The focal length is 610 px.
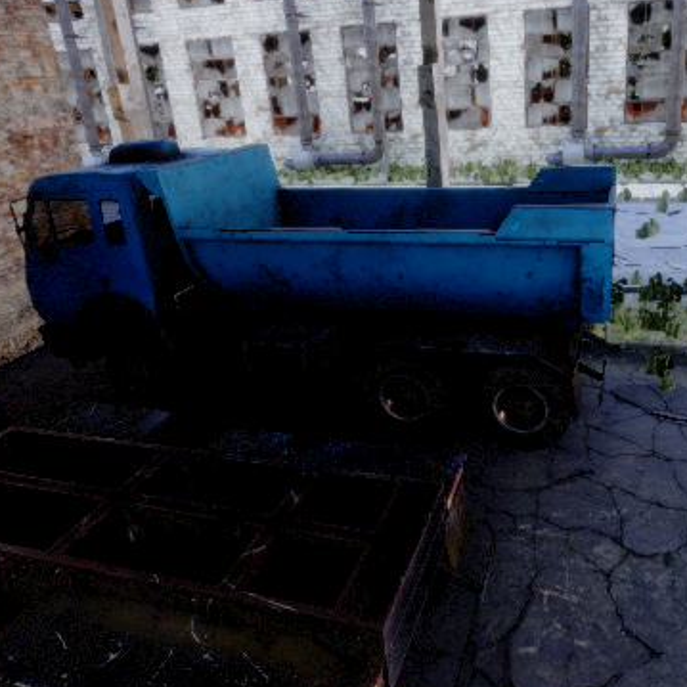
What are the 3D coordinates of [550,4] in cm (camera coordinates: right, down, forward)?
(910, -1495, 2449)

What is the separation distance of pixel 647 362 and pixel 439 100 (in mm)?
6038

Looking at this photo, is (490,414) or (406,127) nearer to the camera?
(490,414)

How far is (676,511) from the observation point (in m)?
6.56

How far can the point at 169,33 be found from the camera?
32.8 m

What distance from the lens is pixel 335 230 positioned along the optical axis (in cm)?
769

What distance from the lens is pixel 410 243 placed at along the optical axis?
24.1ft

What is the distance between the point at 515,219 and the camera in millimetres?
6604

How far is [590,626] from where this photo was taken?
218 inches

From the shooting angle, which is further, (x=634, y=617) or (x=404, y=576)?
(x=634, y=617)

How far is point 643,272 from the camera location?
13.2 m

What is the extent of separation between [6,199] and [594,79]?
23351 millimetres

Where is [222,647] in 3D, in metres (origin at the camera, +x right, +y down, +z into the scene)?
(-0.71, 1.90, 4.29)

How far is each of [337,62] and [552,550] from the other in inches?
1120

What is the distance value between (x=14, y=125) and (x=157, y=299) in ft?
19.1

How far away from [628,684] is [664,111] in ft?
95.1

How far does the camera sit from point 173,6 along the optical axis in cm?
3203

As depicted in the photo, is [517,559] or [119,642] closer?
[119,642]

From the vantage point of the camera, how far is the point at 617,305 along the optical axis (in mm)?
10776

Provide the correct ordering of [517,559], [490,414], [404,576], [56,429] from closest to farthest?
[404,576], [517,559], [56,429], [490,414]

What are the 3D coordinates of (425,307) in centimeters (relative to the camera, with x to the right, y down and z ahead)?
(118, -53, 836)

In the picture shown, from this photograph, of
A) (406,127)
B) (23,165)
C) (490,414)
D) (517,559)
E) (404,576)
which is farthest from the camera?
(406,127)

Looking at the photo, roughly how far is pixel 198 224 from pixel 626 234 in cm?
1234
